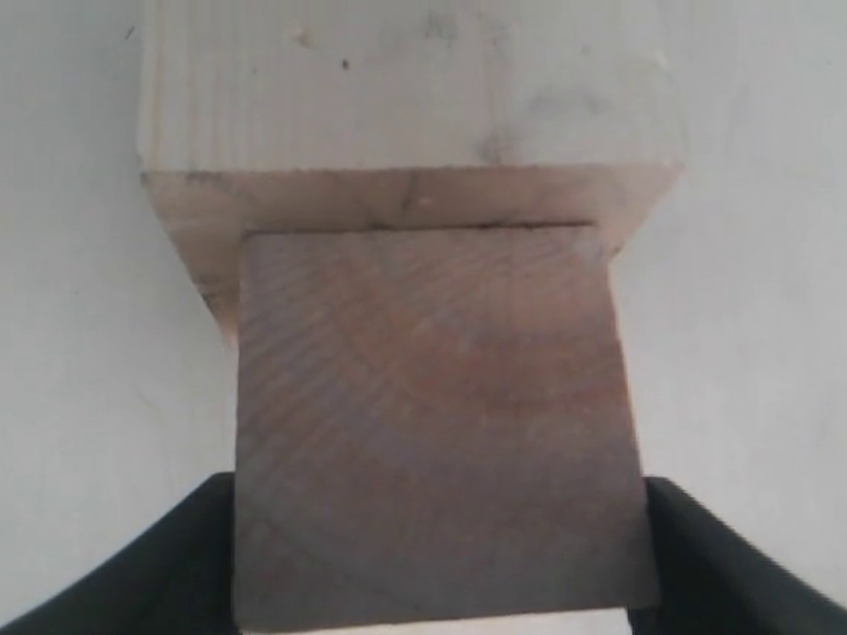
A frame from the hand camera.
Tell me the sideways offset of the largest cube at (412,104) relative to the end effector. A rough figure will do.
Left 3 mm.
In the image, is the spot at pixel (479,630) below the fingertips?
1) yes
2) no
1
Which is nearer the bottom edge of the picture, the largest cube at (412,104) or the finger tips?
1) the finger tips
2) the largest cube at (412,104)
1
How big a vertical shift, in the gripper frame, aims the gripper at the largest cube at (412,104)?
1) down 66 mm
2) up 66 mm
2
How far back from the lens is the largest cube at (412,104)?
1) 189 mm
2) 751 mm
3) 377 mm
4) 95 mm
4
